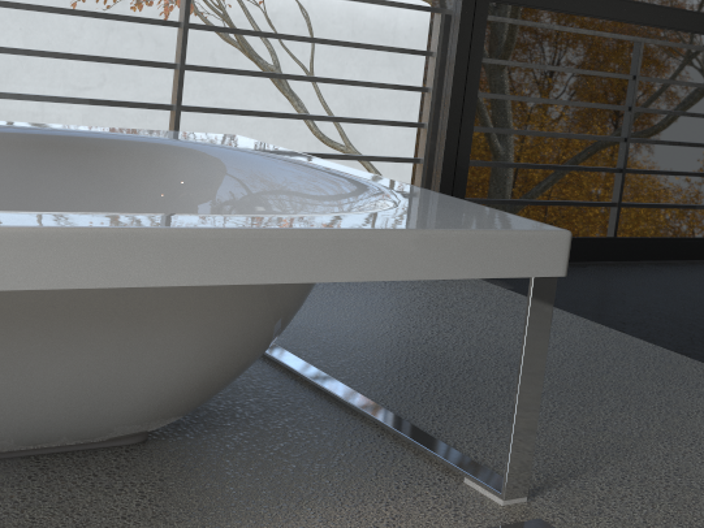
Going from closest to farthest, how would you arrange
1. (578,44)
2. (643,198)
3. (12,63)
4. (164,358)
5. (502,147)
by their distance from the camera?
(164,358) → (643,198) → (578,44) → (502,147) → (12,63)

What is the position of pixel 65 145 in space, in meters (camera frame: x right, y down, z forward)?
(-0.66, -0.28, 2.70)

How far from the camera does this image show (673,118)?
10.9 feet

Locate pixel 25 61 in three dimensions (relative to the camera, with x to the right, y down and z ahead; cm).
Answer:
(-136, -85, 487)

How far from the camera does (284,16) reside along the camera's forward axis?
560cm

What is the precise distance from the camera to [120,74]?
202 inches

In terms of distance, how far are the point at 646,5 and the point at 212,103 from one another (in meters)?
2.53

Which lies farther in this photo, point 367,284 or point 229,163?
point 367,284

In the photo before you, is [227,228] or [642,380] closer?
[227,228]

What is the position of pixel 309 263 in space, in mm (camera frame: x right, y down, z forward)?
(-64, -2, 1752)

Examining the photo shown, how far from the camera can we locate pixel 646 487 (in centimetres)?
225

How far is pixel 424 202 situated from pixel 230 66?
3.44 m

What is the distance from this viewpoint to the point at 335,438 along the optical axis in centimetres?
234

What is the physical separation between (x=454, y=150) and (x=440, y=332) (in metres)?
1.11

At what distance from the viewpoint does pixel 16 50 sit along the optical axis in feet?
21.4

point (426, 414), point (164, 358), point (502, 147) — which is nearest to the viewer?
point (164, 358)

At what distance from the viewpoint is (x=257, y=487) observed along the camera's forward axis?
2.06m

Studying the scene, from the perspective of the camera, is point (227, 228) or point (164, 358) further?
point (164, 358)

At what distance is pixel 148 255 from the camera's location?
5.30ft

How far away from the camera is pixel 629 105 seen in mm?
3482

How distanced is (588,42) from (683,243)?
76 cm

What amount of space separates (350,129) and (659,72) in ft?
8.77

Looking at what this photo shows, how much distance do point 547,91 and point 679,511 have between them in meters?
1.96
